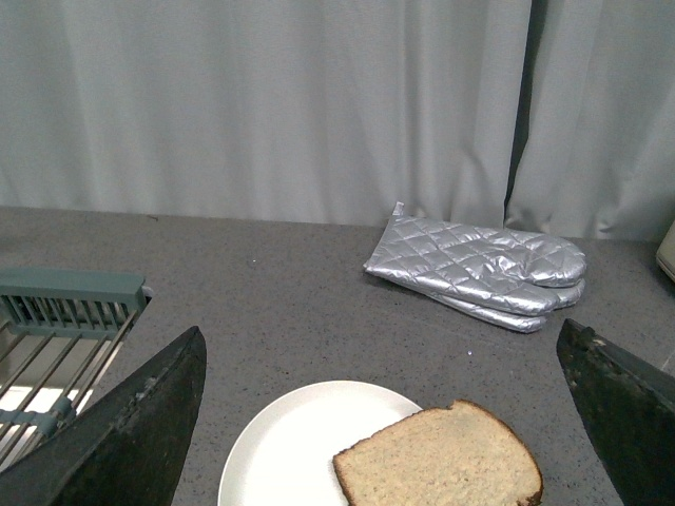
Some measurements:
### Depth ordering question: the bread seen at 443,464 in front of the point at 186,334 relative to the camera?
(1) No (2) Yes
1

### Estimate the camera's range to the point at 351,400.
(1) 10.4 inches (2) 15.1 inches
2

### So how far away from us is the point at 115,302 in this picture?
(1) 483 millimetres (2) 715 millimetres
1

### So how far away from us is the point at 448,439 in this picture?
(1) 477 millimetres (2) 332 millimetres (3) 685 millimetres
2

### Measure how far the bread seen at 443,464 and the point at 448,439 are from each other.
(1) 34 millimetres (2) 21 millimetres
2

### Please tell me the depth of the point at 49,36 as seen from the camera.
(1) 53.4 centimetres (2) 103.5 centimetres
1

